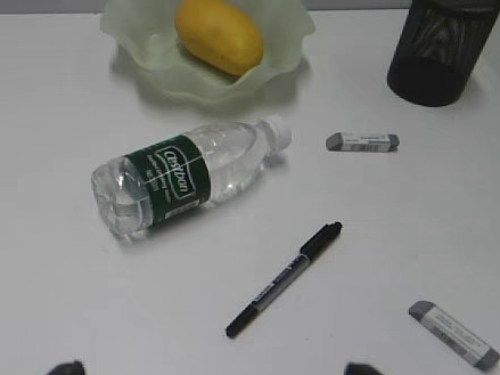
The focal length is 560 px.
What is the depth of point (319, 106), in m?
0.568
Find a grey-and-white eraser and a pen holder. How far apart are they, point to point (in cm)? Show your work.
Grey-and-white eraser: at (339, 141), depth ≈ 52.0 cm
Pen holder: at (445, 33), depth ≈ 51.5 cm
Difference in the image plane ≈ 13.5 cm
Depth difference = 52.0 − 51.5 = 0.5 cm
Distance = √(difference in the image plane² + depth difference²) = √(13.5² + 0.5²) = 13.5 cm
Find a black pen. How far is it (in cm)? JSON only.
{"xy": [329, 233], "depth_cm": 45.1}
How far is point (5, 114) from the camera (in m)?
0.541
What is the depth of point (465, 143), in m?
0.540
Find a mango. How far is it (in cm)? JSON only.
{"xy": [218, 33], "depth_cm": 55.5}
